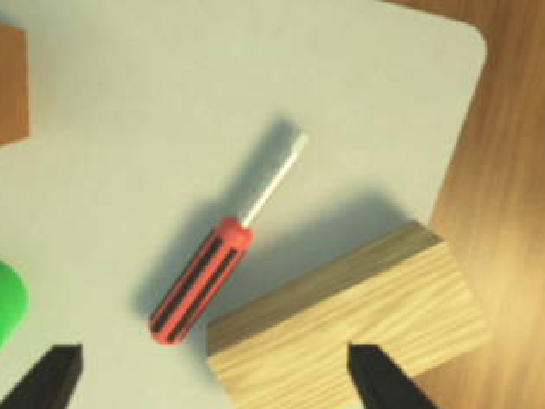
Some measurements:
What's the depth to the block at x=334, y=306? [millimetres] 220
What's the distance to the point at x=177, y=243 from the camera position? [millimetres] 238
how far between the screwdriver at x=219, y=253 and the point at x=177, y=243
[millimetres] 27
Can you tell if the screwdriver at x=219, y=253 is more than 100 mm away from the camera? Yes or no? yes
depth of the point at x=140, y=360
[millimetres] 252
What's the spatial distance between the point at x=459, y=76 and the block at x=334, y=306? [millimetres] 119
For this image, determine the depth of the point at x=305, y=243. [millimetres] 246
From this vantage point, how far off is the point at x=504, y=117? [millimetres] 243
